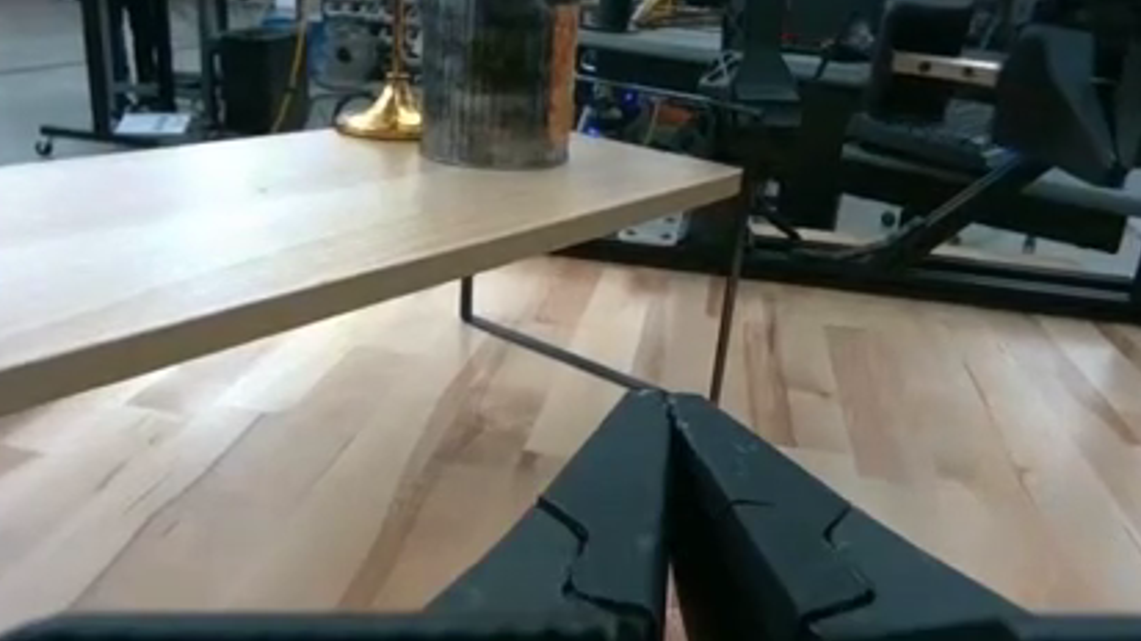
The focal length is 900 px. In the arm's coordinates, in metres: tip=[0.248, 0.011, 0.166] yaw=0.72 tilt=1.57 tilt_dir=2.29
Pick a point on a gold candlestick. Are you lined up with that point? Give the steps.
Gold candlestick: at (390, 122)
Going straight down, the gripper lands: below the image
Gap right in the image ≈ -0.108 m
Gap up in the image ≈ 0.346 m
Image right, in the arm's axes = (cos(yaw), sin(yaw)) = (cos(0.72), sin(0.72)) = (0.752, 0.659)
Image up, in the arm's axes = (-sin(yaw), cos(yaw)) = (-0.659, 0.752)
Move = gap right × image right + gap up × image up = -0.108 × (0.752, 0.659) + 0.346 × (-0.659, 0.752) = (-0.309, 0.189) m
Target = tip + move = (0.248, 0.011) + (-0.309, 0.189) = (-0.061, 0.200) m
Length of the move = √((-0.309)² + 0.189²) = 0.362 m
Lined up (within 0.02 m)? 0.362 ≥ 0.02, so no
